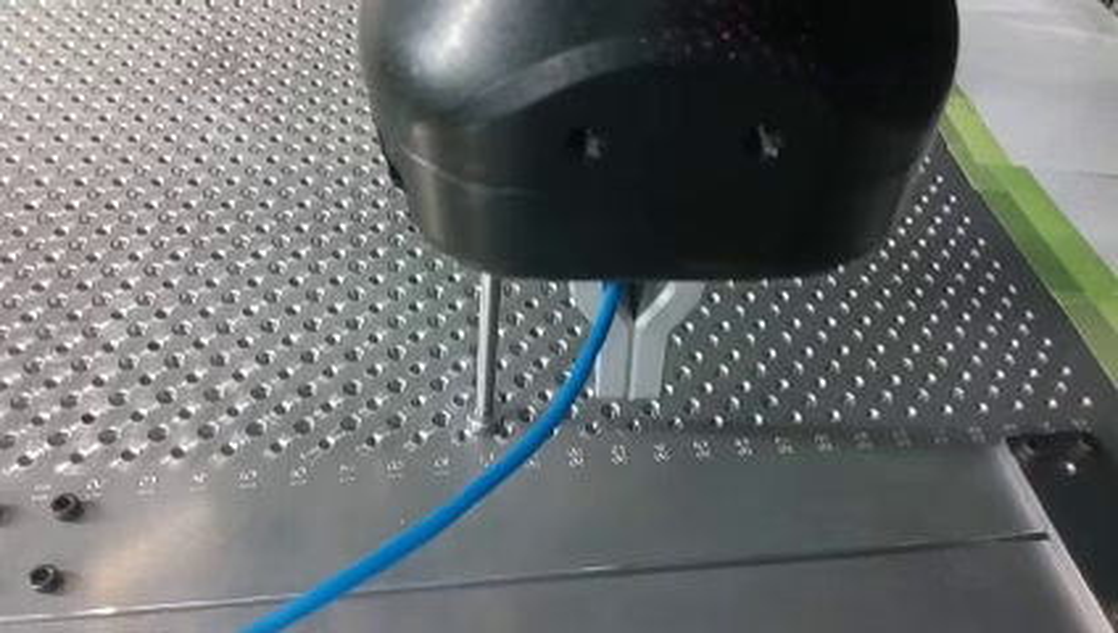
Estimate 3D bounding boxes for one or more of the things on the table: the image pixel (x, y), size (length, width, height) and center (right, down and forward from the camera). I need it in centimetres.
- metal rod: [489, 286], [0.8, 0.6, 9.1], [-3.0, 1.8, 33.5] cm

